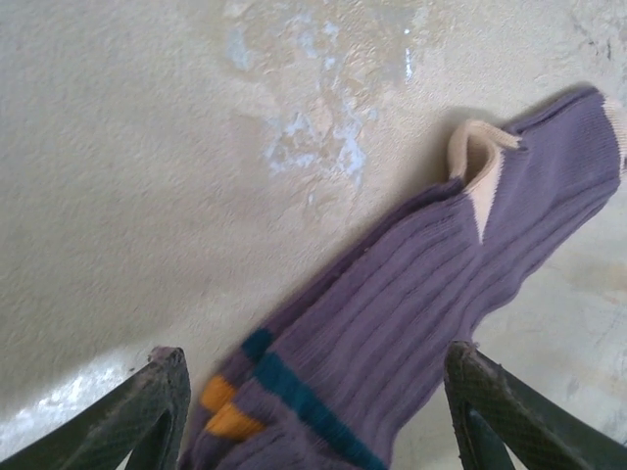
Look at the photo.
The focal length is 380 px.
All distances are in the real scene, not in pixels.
how far between point <15, 344> and point <86, 35>
3.0 in
Seen from the camera, which is farther off, point <15, 344> or point <259, 417>?
point <259, 417>
distance from point <200, 161> to point <16, 149>?
1.7 in
From point <465, 53>, how far is point <590, 350>?
11.3 in
Camera distance of point <200, 161>?
4.3 in
What's the depth of point <86, 35> in this frame?
3.5 in
the depth at point <465, 53>?
6.4 in
